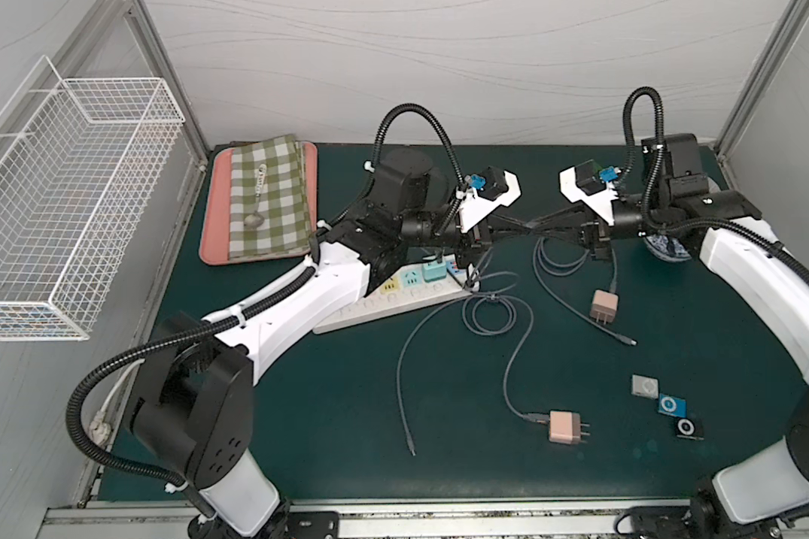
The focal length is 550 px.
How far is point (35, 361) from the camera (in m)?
0.745
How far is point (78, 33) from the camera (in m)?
0.839
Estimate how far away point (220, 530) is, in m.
0.614
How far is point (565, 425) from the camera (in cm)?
82.7
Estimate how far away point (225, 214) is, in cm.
109.7
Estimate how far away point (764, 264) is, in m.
0.541
